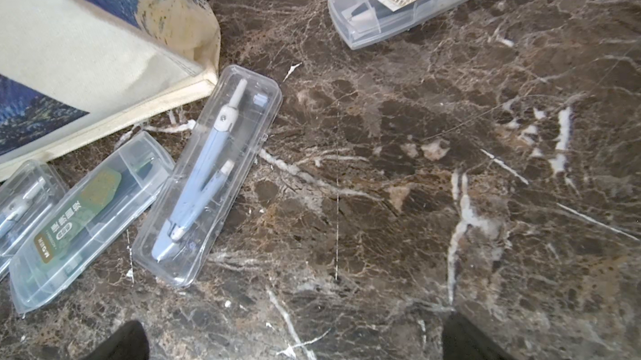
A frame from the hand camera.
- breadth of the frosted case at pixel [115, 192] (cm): 4
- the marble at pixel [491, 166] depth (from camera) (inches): 7
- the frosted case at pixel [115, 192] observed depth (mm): 206
